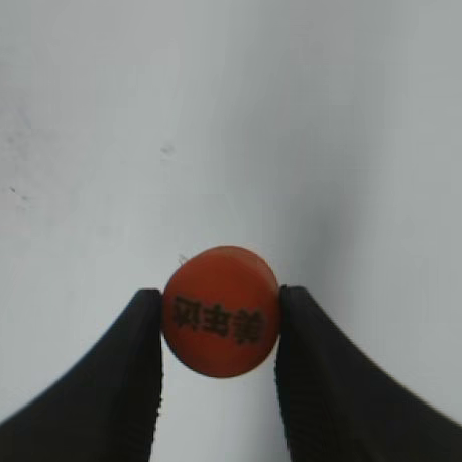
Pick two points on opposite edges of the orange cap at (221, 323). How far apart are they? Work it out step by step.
Actual size ≈ 3.0 cm
Edges: (221, 247), (221, 376)
Size in pixels = 376 − 247 = 129 px
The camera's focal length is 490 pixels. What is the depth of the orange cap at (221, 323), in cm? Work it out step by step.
Depth = focal length × actual size / size in pixels = 490 × 3.0 / 129 = 11.4 cm
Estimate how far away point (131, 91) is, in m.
0.34
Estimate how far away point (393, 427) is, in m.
0.07
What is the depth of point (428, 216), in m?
0.34
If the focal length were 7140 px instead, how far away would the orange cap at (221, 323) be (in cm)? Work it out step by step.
Depth = focal length × actual size / size in pixels = 7140 × 3.0 / 129 = 166.0 cm
